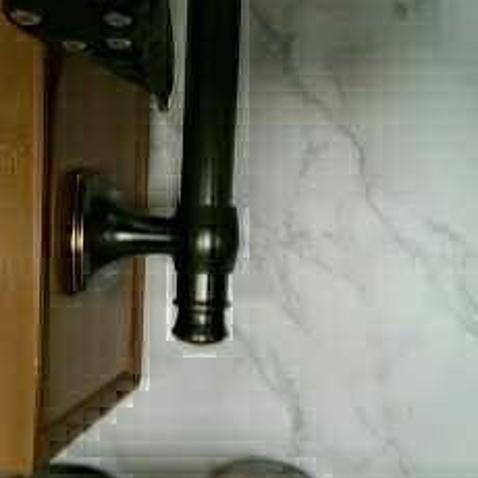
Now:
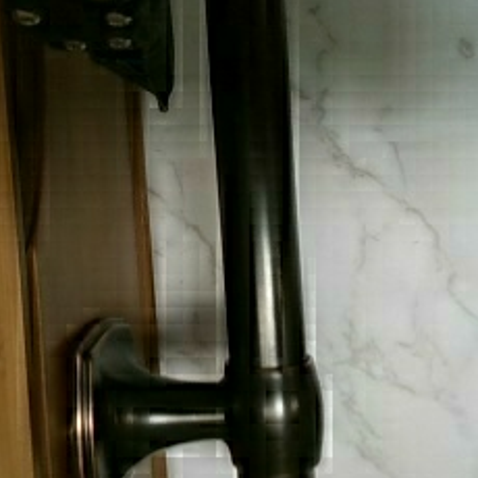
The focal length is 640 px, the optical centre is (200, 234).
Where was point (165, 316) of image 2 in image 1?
[152, 195]
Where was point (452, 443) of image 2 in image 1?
[355, 312]
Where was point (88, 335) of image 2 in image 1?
[88, 171]
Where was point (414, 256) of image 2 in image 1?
[344, 168]
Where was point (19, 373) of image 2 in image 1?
[38, 167]
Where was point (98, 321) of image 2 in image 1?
[97, 169]
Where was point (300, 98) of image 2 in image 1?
[273, 40]
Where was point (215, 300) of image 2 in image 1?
hidden
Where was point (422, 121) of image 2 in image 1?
[362, 65]
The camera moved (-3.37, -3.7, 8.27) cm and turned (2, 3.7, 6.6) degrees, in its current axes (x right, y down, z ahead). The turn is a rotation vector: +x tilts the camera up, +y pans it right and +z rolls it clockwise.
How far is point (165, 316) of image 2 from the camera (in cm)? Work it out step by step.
Same point in image 1: (152, 195)
Lens distortion: small
Corrected for the turn = (152, 195) rotated by (-2, -3.7, -6.6) degrees = (107, 225)
Disparity in y = 225 - 316 = -91 px
Pixels from centre = 225 - 234 = -9 px
Depth = (focal length × move down - pixels from centre × move ahead) / disparity = (640 × (-3.7) - (-9) × 8.27) / (-91) = (-2368 - (-74.43)) / (-91) = -2293.57 / (-91) = 25.2 cm
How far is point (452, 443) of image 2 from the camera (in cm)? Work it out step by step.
Same point in image 1: (355, 312)
Lens distortion: small
Corrected for the turn = (355, 312) rotated by (-2, -3.7, -6.6) degrees = (322, 318)
Disparity in x = 322 - 452 = -130 px
Pixels from centre = 322 - 200 = 122 px
Depth = (focal length × move right - pixels from centre × move ahead) / disparity = (640 × (-3.37) - 122 × 8.27) / (-130) = (-2156.8 - 1008.94) / (-130) = -3165.74 / (-130) = 24.4 cm
